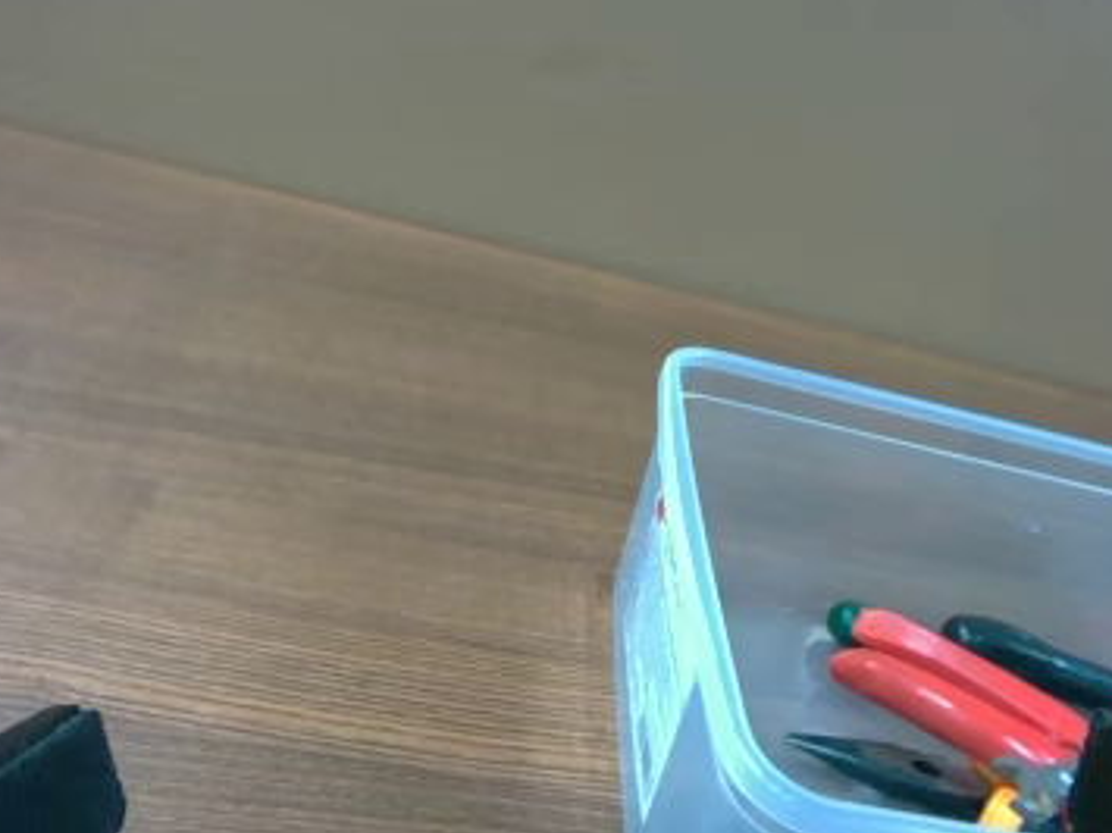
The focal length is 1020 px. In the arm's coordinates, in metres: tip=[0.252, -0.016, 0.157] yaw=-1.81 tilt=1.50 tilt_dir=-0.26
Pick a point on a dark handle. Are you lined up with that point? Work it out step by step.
Dark handle: at (1072, 677)
Where the gripper would land, going straight down: below the picture
Offset right in the picture ≈ 0.222 m
Offset up in the picture ≈ 0.201 m
Picture right, in the arm's axes = (cos(yaw), sin(yaw)) = (cos(-1.81), sin(-1.81)) = (-0.237, -0.972)
Picture up, in the arm's axes = (-sin(yaw), cos(yaw)) = (0.972, -0.237)
Move = offset right * picture right + offset up * picture up = 0.222 * (-0.237, -0.972) + 0.201 * (0.972, -0.237) = (0.143, -0.263) m
Target = tip + move = (0.252, -0.016) + (0.143, -0.263) = (0.395, -0.279) m
Distance to move = sqrt(0.143^2 + (-0.263)^2) = 0.299 m
Lined up (within 0.02 m)? 0.299 >= 0.02, so no
